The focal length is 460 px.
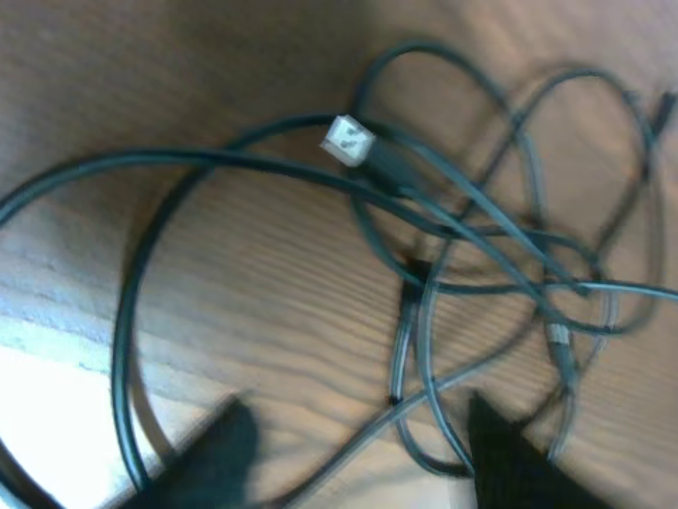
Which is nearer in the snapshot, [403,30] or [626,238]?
[403,30]

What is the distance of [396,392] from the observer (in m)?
0.200

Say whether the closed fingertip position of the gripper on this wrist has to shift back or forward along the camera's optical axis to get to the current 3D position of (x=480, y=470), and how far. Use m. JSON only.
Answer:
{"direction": "back", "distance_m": 0.020}

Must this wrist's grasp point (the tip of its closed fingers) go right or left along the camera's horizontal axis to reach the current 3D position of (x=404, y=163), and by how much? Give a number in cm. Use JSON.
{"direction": "right", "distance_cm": 2.5}

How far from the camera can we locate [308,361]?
7.04 inches

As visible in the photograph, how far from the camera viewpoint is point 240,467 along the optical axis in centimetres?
8.3

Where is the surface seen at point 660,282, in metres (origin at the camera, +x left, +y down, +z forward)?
(-0.213, 0.018, 0.294)

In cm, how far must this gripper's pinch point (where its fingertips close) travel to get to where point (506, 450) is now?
3.7

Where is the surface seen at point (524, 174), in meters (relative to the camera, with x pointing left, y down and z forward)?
(-0.090, -0.039, 0.219)

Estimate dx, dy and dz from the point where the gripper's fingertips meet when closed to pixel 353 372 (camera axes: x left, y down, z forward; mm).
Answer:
(-4, 15, 94)

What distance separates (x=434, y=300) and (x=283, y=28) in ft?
0.409

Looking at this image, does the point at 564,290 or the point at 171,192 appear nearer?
the point at 171,192

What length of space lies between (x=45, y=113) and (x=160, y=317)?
67 millimetres

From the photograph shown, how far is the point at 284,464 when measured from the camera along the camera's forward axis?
181 millimetres

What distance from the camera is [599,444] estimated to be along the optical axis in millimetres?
290

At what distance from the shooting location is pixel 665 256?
0.293 m

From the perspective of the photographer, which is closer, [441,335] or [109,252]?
[109,252]

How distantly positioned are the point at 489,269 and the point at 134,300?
0.154 meters

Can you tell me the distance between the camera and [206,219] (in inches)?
6.01

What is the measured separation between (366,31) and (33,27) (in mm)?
104

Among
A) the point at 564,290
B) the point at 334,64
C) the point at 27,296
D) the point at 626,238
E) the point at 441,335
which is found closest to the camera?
the point at 27,296

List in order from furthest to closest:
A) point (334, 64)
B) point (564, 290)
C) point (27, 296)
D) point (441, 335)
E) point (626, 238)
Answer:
point (626, 238), point (564, 290), point (441, 335), point (334, 64), point (27, 296)

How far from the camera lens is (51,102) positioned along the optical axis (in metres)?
0.128

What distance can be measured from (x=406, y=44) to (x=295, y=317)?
113mm

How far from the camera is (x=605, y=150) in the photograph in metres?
0.245

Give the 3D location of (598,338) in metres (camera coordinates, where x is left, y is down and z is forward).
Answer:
(-0.156, 0.051, 0.270)
